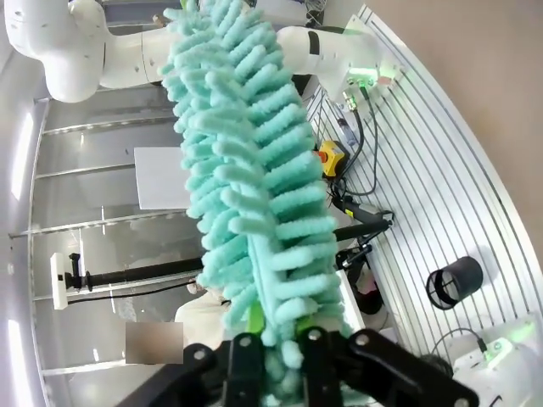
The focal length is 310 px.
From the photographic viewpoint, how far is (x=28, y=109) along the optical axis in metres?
2.492

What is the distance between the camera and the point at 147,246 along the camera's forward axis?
2.684 m

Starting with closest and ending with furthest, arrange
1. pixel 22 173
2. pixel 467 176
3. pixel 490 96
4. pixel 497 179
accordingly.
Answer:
pixel 490 96, pixel 497 179, pixel 467 176, pixel 22 173

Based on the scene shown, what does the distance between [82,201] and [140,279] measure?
278.2 cm

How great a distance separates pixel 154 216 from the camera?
9.319 ft

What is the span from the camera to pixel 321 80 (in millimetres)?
710

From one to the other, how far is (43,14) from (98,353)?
2.602 meters

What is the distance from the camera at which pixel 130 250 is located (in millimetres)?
2605

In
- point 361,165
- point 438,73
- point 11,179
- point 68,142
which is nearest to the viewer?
point 438,73

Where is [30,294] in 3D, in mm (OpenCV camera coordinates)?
(-2138, 753, 2009)

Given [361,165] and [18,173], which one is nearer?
[361,165]

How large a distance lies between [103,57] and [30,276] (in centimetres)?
268.9

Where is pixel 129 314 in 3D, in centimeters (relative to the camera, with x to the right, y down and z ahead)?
(-124.3, 91.0, 234.4)

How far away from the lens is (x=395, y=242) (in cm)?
72.0

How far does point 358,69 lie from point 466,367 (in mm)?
708

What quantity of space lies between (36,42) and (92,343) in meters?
2.557

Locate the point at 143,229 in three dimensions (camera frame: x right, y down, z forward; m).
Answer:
(-1.230, 0.188, 2.741)

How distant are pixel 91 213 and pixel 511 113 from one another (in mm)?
3099

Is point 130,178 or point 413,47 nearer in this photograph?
point 413,47

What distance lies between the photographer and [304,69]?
2.027 feet

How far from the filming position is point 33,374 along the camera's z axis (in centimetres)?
168.4

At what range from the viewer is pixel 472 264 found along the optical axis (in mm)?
499

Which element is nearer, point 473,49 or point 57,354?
point 473,49
